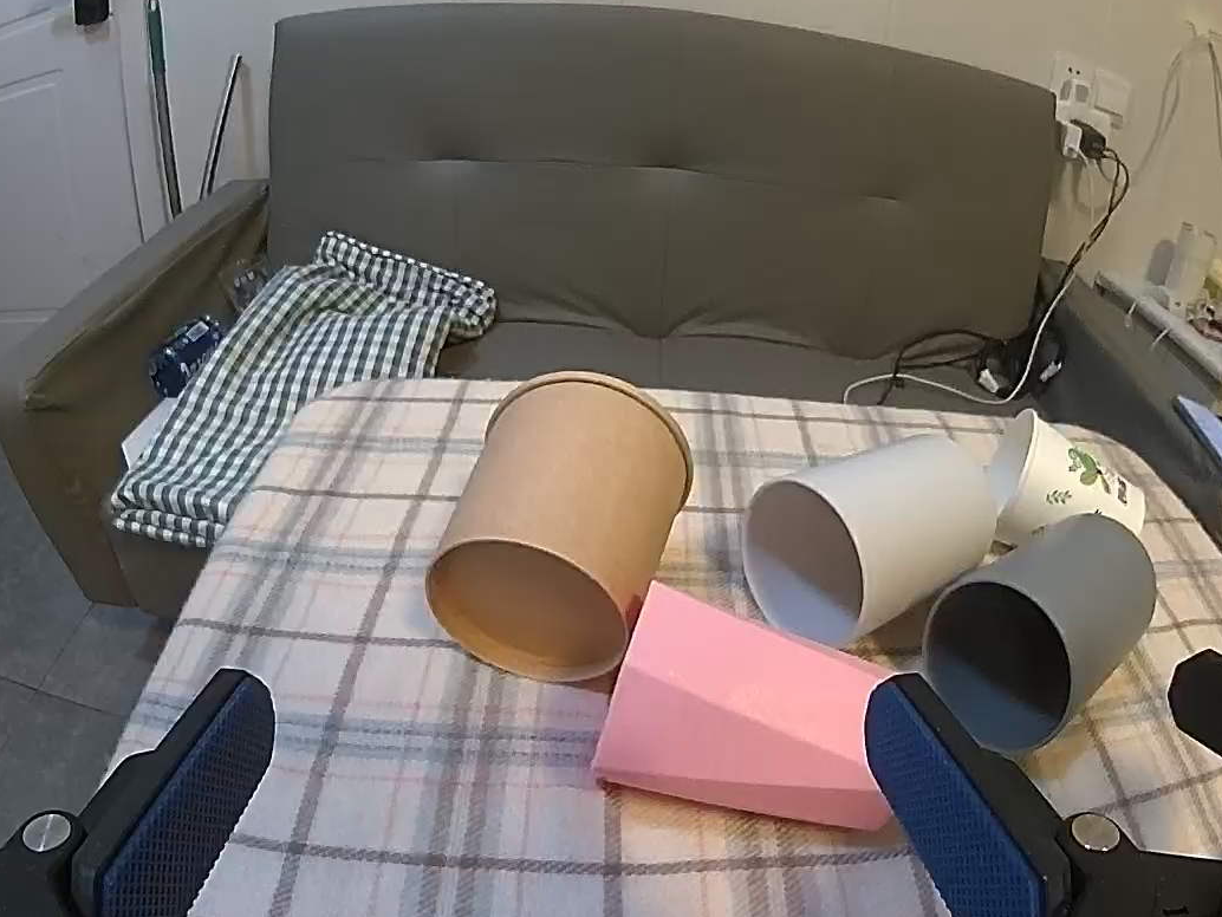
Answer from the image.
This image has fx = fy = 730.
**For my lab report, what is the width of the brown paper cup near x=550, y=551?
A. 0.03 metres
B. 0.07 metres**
B

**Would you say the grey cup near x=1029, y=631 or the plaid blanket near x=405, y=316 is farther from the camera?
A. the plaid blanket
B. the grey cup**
A

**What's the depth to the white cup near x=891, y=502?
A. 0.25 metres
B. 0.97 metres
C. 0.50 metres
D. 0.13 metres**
A

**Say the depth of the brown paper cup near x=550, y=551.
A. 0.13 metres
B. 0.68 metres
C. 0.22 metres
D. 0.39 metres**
C

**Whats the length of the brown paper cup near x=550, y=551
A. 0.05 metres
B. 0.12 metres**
B

